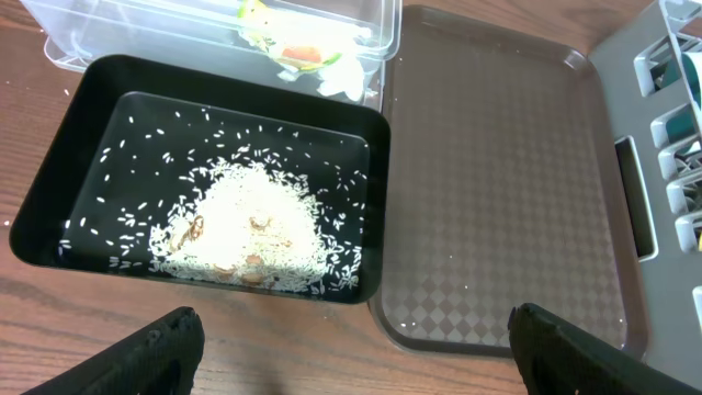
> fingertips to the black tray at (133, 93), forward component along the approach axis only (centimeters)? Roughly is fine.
28 cm
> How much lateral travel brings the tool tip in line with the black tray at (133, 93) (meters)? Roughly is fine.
left by 0.21 m
